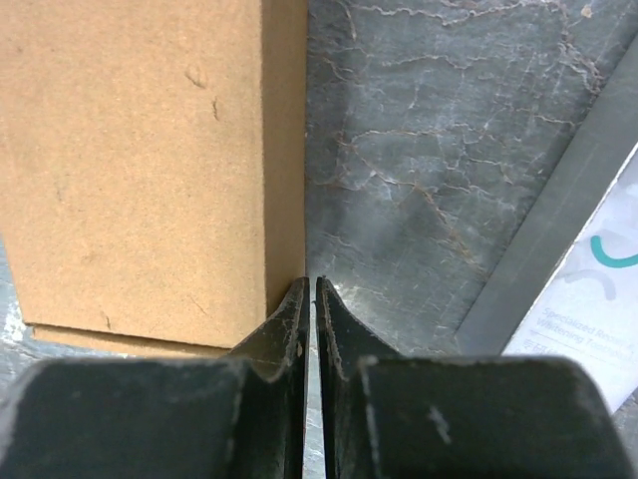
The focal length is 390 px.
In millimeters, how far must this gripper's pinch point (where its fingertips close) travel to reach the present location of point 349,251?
25

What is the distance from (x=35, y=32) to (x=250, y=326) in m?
0.098

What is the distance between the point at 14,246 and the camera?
5.00 inches

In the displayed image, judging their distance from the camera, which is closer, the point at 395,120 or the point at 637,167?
the point at 637,167

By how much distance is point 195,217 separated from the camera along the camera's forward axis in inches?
4.28

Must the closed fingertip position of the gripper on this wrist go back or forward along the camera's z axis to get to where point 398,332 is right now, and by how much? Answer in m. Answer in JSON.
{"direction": "forward", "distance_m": 0.023}

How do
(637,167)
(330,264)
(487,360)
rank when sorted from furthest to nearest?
(330,264), (637,167), (487,360)

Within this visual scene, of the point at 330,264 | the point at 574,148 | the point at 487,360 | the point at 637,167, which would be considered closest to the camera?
the point at 487,360

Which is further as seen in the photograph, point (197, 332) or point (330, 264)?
point (330, 264)

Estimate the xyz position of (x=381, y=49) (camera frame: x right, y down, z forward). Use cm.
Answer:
(2.3, -6.7, 13.7)

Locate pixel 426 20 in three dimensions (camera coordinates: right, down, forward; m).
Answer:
(0.037, -0.075, 0.132)

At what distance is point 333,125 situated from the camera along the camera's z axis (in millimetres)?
148

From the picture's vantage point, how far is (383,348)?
8.4 cm

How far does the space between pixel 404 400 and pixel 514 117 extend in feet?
0.442

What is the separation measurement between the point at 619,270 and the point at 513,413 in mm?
107

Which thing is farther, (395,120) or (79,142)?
(395,120)

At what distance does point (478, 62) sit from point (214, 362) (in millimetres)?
138

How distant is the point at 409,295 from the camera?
16.6cm

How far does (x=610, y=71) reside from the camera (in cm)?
12.7

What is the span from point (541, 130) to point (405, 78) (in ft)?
0.169

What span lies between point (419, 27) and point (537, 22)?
0.038m

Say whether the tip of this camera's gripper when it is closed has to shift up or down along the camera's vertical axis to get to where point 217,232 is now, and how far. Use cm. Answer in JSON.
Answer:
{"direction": "up", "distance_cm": 2.0}

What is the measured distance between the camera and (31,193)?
119 mm

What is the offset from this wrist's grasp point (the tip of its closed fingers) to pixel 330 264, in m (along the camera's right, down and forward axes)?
(0.008, -0.008, 0.018)

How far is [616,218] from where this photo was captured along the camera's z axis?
10.7 cm

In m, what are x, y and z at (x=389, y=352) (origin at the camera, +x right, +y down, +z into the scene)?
(0.015, 0.024, 0.082)

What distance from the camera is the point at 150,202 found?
11.1 cm
